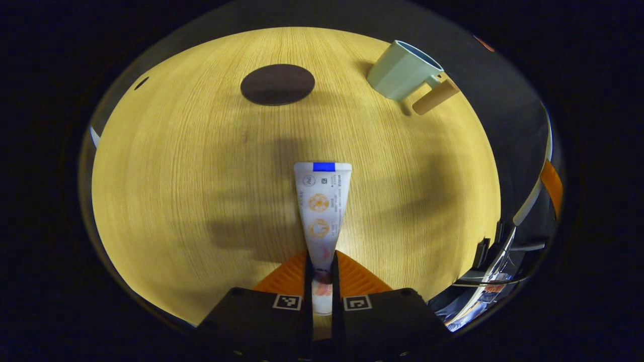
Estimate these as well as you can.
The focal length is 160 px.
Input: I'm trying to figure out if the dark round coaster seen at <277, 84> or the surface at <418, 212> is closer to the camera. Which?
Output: the dark round coaster seen at <277, 84>
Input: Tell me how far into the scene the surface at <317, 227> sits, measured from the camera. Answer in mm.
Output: around 116 mm
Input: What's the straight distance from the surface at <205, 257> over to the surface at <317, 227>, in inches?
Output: around 5.0 in
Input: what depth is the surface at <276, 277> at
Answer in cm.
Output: around 9.4 cm
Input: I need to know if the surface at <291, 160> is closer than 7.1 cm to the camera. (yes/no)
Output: no
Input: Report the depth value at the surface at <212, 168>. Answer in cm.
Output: around 13.0 cm
